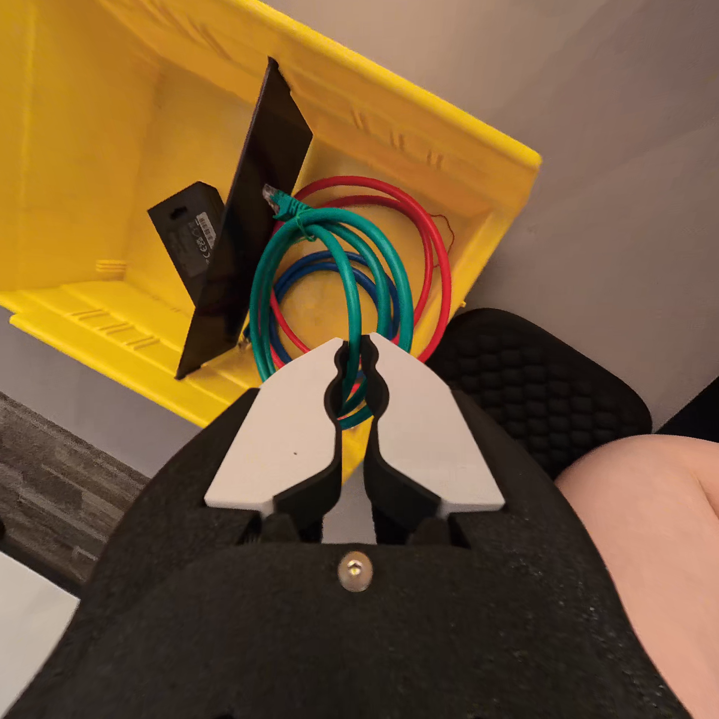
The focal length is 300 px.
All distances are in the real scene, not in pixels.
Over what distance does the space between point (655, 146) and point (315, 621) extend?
30.1 cm

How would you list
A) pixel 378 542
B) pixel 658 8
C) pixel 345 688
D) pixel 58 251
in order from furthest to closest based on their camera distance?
pixel 378 542, pixel 58 251, pixel 658 8, pixel 345 688

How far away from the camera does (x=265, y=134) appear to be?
0.558 feet

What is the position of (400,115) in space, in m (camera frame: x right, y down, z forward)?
(0.019, -0.114, 0.141)

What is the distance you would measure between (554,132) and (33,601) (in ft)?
9.76

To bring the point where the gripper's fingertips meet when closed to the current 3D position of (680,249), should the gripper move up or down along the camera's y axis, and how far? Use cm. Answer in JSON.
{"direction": "up", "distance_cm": 6.7}

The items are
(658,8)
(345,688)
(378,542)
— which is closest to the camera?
(345,688)

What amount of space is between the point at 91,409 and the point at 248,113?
0.36m

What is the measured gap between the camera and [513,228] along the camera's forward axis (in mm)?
221

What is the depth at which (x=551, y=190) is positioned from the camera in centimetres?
21.0

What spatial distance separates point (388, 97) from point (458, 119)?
3.4cm

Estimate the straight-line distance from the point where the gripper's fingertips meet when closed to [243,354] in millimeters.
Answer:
169

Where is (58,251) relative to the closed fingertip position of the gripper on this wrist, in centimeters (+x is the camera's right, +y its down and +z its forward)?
(-23.0, -7.5, 8.8)

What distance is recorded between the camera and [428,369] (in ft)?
0.34

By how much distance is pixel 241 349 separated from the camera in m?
0.27

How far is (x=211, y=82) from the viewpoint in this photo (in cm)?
22.7

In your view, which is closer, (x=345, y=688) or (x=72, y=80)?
(x=345, y=688)

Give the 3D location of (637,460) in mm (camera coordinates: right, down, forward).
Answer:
(189, 69, 205)

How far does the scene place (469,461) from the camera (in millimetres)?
73

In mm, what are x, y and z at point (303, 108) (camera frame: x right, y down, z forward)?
(-35, -155, 186)

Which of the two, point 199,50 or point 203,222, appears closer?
point 199,50

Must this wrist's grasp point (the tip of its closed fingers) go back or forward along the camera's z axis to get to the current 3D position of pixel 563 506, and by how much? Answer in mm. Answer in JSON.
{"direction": "back", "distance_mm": 80}

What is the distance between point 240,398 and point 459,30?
0.27 meters

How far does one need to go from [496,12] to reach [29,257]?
355 millimetres

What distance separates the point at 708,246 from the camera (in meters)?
0.20

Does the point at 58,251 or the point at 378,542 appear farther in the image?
the point at 378,542

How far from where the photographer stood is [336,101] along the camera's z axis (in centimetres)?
15.8
